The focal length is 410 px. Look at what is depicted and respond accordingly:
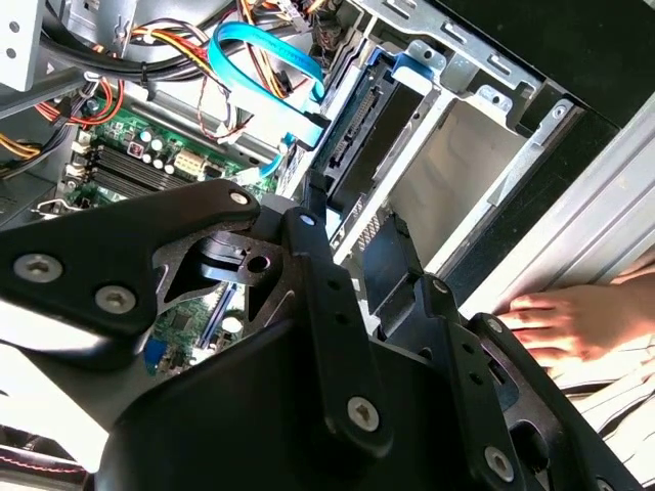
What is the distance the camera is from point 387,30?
166 millimetres

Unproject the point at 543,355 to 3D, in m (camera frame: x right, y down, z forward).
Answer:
(0.211, 0.108, 0.390)

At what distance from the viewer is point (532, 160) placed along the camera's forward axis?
0.17 m

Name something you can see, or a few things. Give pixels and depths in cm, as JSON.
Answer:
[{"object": "disk", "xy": [374, 127], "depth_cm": 18.0}]

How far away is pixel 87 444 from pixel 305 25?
0.14 metres

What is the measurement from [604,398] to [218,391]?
0.64 metres

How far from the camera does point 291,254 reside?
0.10 m

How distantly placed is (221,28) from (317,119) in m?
0.06

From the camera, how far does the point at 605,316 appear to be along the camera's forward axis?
0.39 metres

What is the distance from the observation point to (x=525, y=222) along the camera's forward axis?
0.18 metres

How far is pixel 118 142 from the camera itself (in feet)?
1.03

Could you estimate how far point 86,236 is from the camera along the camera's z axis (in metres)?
0.07

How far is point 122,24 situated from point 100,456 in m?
0.26

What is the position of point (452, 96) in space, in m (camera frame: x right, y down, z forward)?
(0.054, -0.063, 0.172)

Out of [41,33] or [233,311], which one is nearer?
[41,33]

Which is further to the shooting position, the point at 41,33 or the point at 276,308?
the point at 41,33

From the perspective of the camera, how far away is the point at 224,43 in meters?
0.24

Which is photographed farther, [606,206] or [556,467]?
[606,206]
